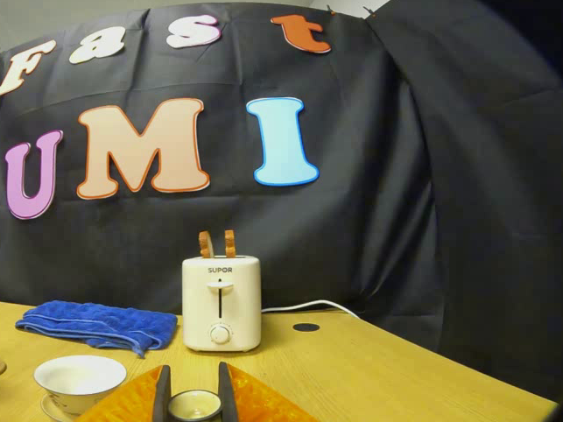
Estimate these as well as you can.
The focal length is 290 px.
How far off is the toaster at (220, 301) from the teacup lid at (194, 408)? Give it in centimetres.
34.8 centimetres.
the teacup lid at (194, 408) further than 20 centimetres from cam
No.
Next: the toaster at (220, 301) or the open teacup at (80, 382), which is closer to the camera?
The open teacup.
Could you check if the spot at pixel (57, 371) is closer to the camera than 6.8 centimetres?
No.
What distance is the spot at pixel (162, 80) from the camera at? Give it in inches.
32.3 inches.
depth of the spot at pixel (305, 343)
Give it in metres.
0.485 metres.
